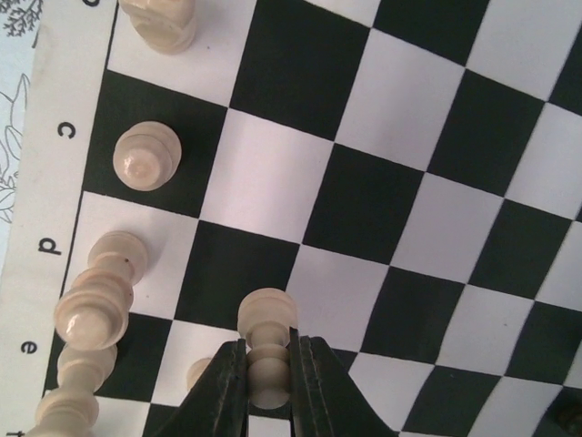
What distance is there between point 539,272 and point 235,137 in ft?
0.459

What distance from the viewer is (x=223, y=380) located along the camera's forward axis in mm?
70

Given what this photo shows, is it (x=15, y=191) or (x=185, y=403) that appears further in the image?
(x=15, y=191)

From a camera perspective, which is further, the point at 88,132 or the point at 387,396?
the point at 387,396

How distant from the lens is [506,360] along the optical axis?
0.180 meters

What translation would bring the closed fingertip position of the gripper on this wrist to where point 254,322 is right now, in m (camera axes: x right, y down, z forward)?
(-0.006, -0.008, 0.005)

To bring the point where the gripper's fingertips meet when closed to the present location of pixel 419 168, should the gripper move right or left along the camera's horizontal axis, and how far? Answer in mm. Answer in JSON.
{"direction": "right", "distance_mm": 50}

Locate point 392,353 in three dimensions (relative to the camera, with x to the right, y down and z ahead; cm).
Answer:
(4.1, 5.6, 16.3)

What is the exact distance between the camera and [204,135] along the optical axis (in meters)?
0.122

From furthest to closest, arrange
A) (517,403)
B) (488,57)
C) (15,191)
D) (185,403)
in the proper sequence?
1. (517,403)
2. (488,57)
3. (15,191)
4. (185,403)

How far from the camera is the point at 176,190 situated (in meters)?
0.124

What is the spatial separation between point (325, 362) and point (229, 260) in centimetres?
6.6

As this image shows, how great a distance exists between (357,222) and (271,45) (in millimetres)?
66

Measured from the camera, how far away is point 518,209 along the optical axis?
0.159 metres

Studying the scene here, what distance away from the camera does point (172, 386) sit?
14.3 centimetres

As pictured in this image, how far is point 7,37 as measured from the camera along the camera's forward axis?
0.103 metres

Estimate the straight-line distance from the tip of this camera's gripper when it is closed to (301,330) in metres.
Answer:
0.055

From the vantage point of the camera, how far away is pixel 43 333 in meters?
0.125

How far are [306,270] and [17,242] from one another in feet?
0.312

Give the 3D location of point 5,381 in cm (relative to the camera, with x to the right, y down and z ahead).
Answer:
(-9.8, 5.6, 12.6)

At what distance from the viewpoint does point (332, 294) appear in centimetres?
14.8

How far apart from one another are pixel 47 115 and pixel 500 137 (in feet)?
0.501

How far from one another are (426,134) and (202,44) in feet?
0.266

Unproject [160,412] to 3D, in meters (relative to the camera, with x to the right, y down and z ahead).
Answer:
(-0.050, 0.074, 0.144)

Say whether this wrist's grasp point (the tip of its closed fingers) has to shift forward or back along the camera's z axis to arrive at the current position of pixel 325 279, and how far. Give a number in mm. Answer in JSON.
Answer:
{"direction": "forward", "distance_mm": 51}

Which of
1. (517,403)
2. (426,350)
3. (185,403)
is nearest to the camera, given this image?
(185,403)

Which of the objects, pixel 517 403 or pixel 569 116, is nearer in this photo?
pixel 569 116
